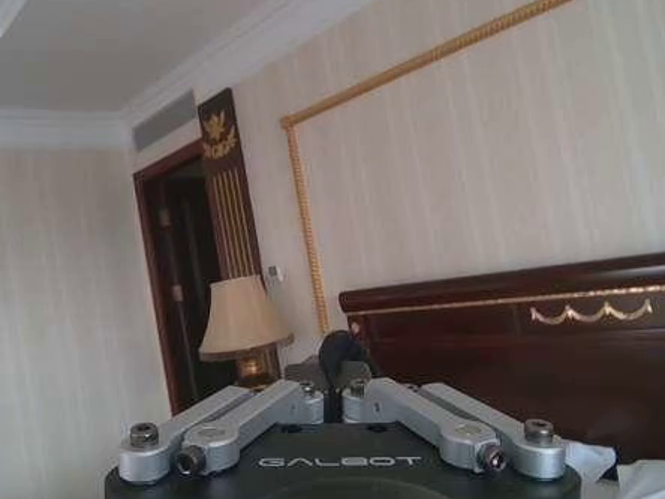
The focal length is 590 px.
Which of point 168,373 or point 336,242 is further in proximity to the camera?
point 168,373

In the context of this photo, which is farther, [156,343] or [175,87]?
[156,343]

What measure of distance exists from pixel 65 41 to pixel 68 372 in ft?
6.04

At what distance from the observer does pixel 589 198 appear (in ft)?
5.81

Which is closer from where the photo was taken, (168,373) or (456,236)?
(456,236)

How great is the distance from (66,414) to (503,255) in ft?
8.55

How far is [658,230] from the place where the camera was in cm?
165.3

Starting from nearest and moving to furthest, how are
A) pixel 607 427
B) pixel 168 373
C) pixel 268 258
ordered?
pixel 607 427, pixel 268 258, pixel 168 373

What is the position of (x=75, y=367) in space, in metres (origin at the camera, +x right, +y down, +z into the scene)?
(-1.492, 0.689, 3.336)

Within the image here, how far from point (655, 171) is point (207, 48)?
2.15 metres

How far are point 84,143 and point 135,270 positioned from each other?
85.7 cm

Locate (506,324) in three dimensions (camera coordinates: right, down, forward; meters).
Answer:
(0.561, 0.242, 1.957)

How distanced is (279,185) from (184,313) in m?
1.41

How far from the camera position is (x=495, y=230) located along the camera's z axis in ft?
6.54

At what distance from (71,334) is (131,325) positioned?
1.228 feet

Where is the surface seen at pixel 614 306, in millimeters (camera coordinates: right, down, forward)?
(790, 160, 1716)

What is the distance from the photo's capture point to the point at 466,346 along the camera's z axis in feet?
6.80

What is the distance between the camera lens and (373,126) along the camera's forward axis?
2.31m

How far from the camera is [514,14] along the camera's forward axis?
72.93 inches

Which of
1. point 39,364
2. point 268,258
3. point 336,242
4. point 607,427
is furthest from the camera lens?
point 39,364

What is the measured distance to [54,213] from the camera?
3369 mm

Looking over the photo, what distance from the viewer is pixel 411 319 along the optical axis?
7.297ft

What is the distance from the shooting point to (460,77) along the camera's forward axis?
6.615ft
